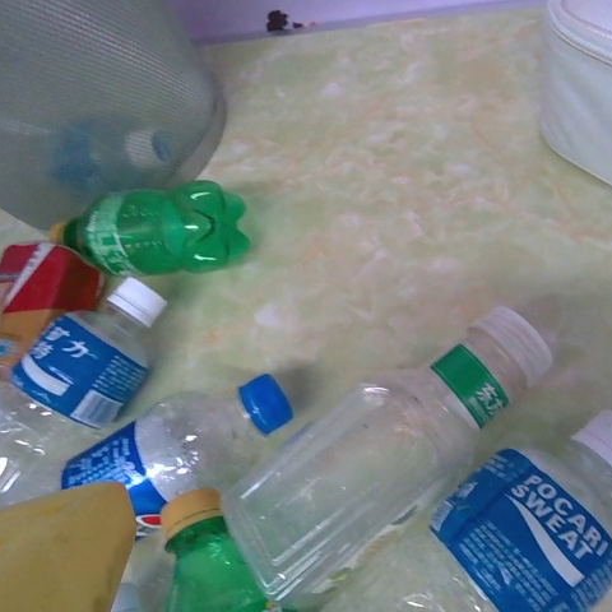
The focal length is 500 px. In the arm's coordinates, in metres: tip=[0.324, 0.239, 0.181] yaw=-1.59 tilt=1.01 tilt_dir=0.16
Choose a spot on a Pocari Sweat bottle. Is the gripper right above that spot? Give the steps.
Pocari Sweat bottle: at (528, 536)
Where the gripper would land: (458, 553)
Gap right in the picture ≈ 0.026 m
Gap up in the picture ≈ 0.004 m
Picture right, in the arm's axes = (cos(yaw), sin(yaw)) = (cos(-1.59), sin(-1.59)) = (-0.019, -1.000)
Picture up, in the arm's axes = (-sin(yaw), cos(yaw)) = (1.000, -0.019)
Move = gap right * picture right + gap up * picture up = 0.026 * (-0.019, -1.000) + 0.004 * (1.000, -0.019) = (0.004, -0.026) m
Goal = tip + move = (0.324, 0.239) + (0.004, -0.026) = (0.328, 0.213) m
Distance to move = sqrt(0.004^2 + (-0.026)^2) = 0.026 m
Lined up (within 0.02 m)? 0.026 >= 0.02, so no
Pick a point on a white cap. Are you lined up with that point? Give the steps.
White cap: at (611, 434)
Where the gripper would land: (458, 553)
Gap right in the picture ≈ 0.064 m
Gap up in the picture ≈ 0.042 m
Picture right, in the arm's axes = (cos(yaw), sin(yaw)) = (cos(-1.59), sin(-1.59)) = (-0.019, -1.000)
Picture up, in the arm's axes = (-sin(yaw), cos(yaw)) = (1.000, -0.019)
Move = gap right * picture right + gap up * picture up = 0.064 * (-0.019, -1.000) + 0.042 * (1.000, -0.019) = (0.041, -0.065) m
Goal = tip + move = (0.324, 0.239) + (0.041, -0.065) = (0.365, 0.174) m
Distance to move = sqrt(0.041^2 + (-0.065)^2) = 0.077 m
Lined up (within 0.02 m)? 0.077 >= 0.02, so no
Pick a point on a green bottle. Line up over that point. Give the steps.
Green bottle: at (143, 230)
Where the gripper would land: (458, 553)
Gap right in the picture ≈ -0.183 m
Gap up in the picture ≈ 0.198 m
Picture right, in the arm's axes = (cos(yaw), sin(yaw)) = (cos(-1.59), sin(-1.59)) = (-0.019, -1.000)
Picture up, in the arm's axes = (-sin(yaw), cos(yaw)) = (1.000, -0.019)
Move = gap right * picture right + gap up * picture up = -0.183 * (-0.019, -1.000) + 0.198 * (1.000, -0.019) = (0.201, 0.179) m
Goal = tip + move = (0.324, 0.239) + (0.201, 0.179) = (0.525, 0.418) m
Distance to move = sqrt(0.201^2 + 0.179^2) = 0.269 m
Already lined up (within 0.02 m)? 0.269 >= 0.02, so no
